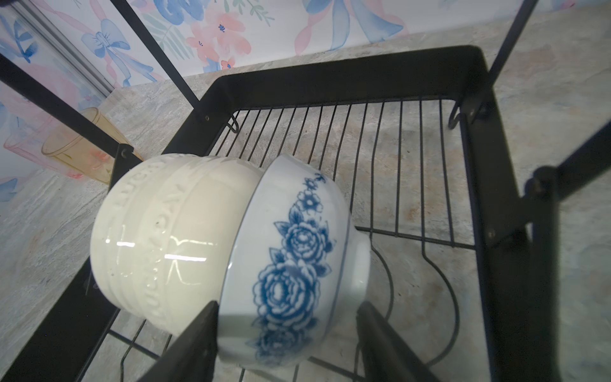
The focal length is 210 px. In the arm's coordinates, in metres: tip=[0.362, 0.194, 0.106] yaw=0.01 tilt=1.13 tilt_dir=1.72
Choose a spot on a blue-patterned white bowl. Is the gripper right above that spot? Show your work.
Blue-patterned white bowl: pixel (298, 268)
Spot straight below the gripper: (286, 313)
Offset right in the picture ≈ 0.012 m
Offset up in the picture ≈ 0.010 m
Picture right, in the arm's axes = (cos(yaw), sin(yaw)) = (cos(0.01), sin(0.01)) = (1.000, 0.010)
Picture up, in the arm's axes = (-sin(yaw), cos(yaw)) = (-0.010, 1.000)
Move = offset right × picture right + offset up × picture up = 0.012 × (1.000, 0.010) + 0.010 × (-0.010, 1.000) = (0.012, 0.010) m
Target = tip + move = (0.362, 0.194) + (0.012, 0.010) = (0.374, 0.204) m
Length of the move = √(0.012² + 0.010²) = 0.016 m
Lined up (within 0.02 m)? 0.016 < 0.02, so yes
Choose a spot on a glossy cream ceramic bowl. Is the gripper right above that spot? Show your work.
Glossy cream ceramic bowl: pixel (170, 214)
Spot straight below the gripper: (286, 313)
Offset right in the picture ≈ -0.046 m
Offset up in the picture ≈ 0.036 m
Picture right, in the arm's axes = (cos(yaw), sin(yaw)) = (cos(0.01), sin(0.01)) = (1.000, 0.010)
Picture up, in the arm's axes = (-sin(yaw), cos(yaw)) = (-0.010, 1.000)
Move = offset right × picture right + offset up × picture up = -0.046 × (1.000, 0.010) + 0.036 × (-0.010, 1.000) = (-0.046, 0.036) m
Target = tip + move = (0.362, 0.194) + (-0.046, 0.036) = (0.316, 0.230) m
Length of the move = √((-0.046)² + 0.036²) = 0.058 m
Lined up (within 0.02 m)? 0.058 ≥ 0.02, so no
